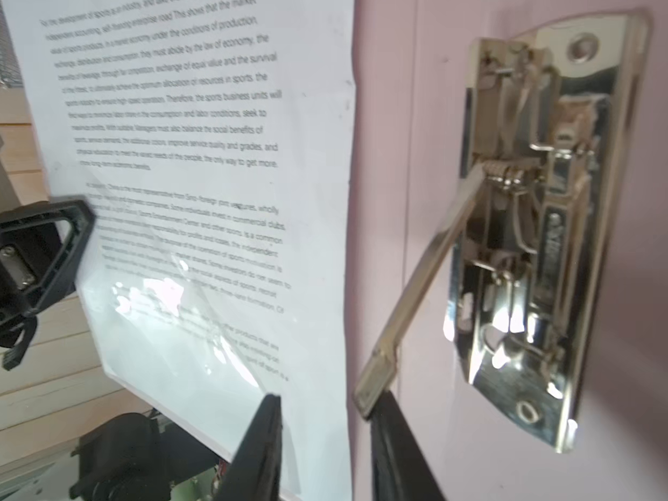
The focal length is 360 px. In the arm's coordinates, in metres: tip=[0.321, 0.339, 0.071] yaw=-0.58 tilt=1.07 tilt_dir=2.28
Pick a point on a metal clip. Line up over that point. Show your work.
Metal clip: at (553, 82)
Where the gripper would land: (448, 350)
Offset right in the picture ~ 0.024 m
Offset up in the picture ~ 0.078 m
Picture right, in the arm's axes = (cos(yaw), sin(yaw)) = (cos(-0.58), sin(-0.58)) = (0.836, -0.548)
Picture up, in the arm's axes = (-sin(yaw), cos(yaw)) = (0.548, 0.836)
Move = offset right * picture right + offset up * picture up = 0.024 * (0.836, -0.548) + 0.078 * (0.548, 0.836) = (0.063, 0.052) m
Goal = tip + move = (0.321, 0.339) + (0.063, 0.052) = (0.384, 0.391) m
Distance to move = sqrt(0.063**2 + 0.052**2) = 0.082 m
Lined up to begin with (within 0.02 m)? 0.082 >= 0.02, so no
